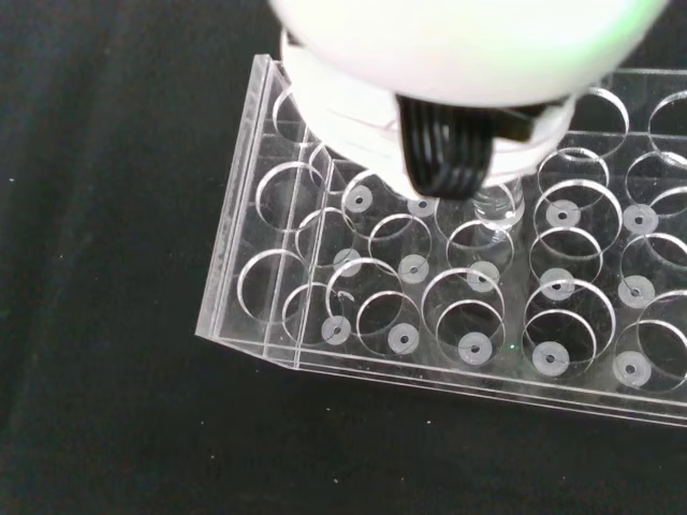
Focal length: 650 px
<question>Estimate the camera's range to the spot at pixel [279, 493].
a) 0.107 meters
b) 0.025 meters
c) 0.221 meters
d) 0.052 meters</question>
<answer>c</answer>
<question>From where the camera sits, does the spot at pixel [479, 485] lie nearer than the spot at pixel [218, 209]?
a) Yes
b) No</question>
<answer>a</answer>
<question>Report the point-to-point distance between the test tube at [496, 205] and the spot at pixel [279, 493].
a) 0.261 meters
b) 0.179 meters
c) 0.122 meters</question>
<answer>c</answer>
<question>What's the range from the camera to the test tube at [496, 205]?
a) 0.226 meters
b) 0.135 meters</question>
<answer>a</answer>
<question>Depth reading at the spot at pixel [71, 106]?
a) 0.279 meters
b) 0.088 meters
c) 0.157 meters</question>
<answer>a</answer>
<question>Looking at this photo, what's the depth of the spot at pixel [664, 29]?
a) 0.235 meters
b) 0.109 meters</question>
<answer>a</answer>
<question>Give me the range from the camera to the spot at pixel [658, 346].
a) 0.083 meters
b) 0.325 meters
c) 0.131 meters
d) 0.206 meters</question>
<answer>d</answer>
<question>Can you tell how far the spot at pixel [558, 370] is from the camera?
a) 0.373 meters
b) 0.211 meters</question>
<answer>b</answer>
